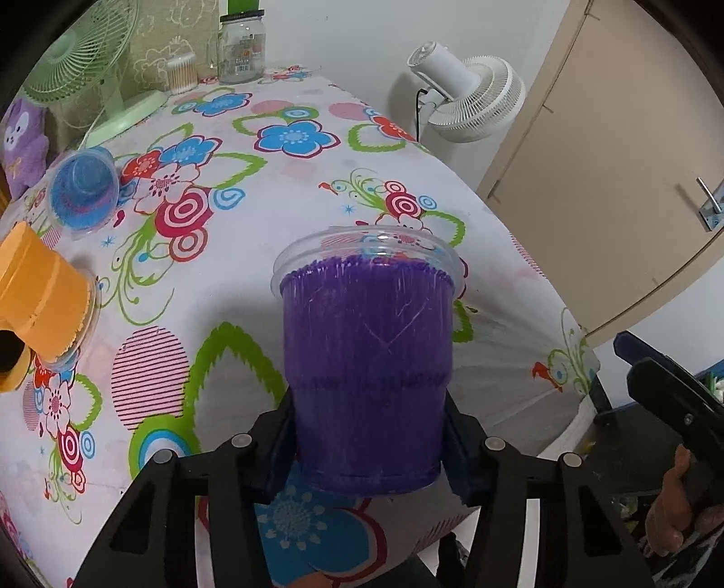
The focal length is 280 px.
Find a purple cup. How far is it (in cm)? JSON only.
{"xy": [368, 296], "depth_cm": 8.0}
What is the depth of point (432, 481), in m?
0.080
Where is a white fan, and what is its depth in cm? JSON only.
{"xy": [473, 97], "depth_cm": 45.1}
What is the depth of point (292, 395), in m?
0.092
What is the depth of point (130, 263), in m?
0.140
